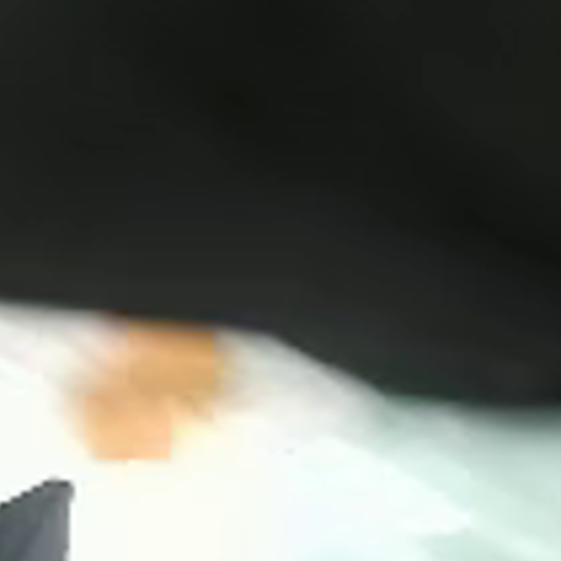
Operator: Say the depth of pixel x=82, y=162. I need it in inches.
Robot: About 9.8 inches from the camera.
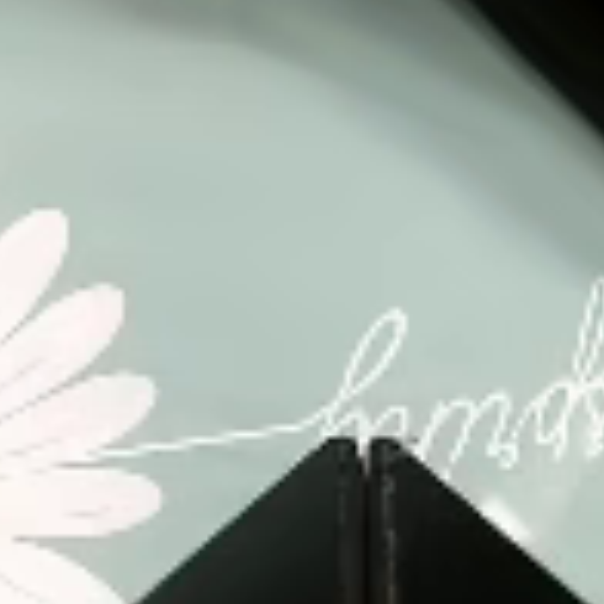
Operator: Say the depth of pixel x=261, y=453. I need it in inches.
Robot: About 12.0 inches from the camera.
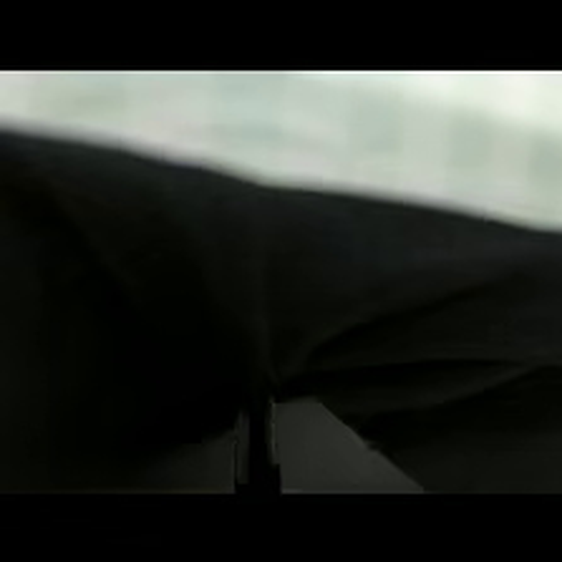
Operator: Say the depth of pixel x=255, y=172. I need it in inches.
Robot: About 11.4 inches from the camera.
